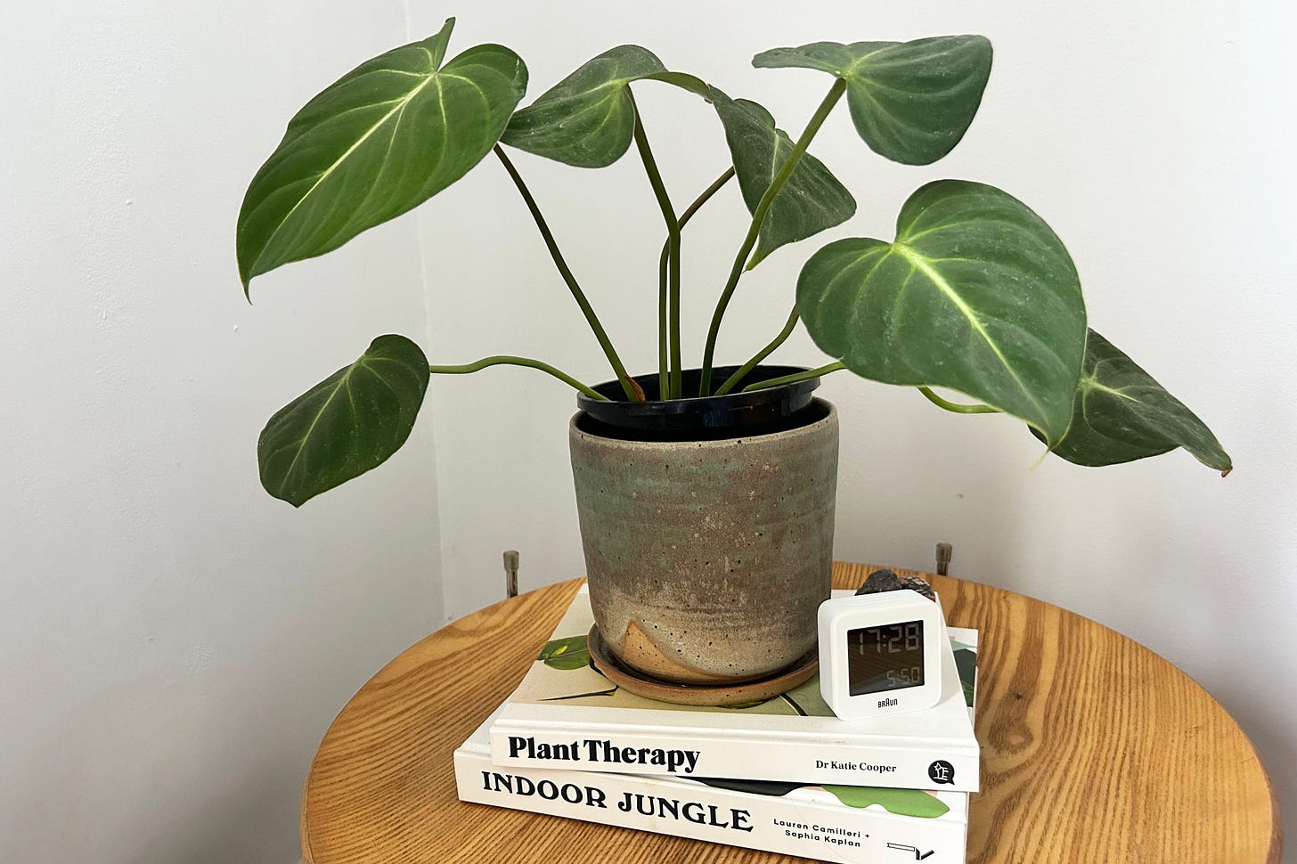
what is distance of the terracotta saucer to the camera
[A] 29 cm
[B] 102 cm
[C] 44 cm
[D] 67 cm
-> [D] 67 cm
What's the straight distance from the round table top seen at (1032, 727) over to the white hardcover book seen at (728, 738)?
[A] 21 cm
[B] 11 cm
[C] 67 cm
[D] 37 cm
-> [A] 21 cm
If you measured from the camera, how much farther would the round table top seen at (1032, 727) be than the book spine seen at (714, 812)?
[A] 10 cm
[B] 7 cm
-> [A] 10 cm
